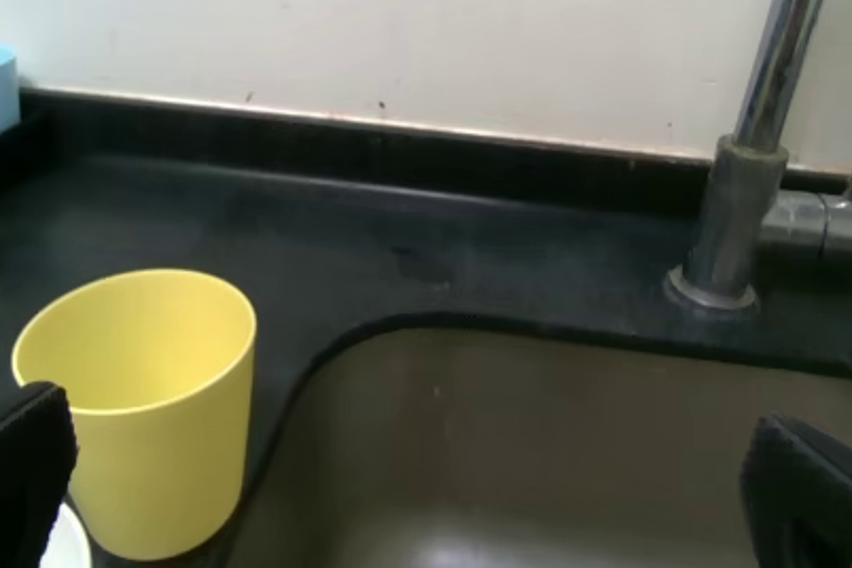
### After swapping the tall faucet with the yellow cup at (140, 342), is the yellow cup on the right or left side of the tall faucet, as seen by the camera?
right

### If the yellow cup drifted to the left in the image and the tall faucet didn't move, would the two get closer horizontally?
no

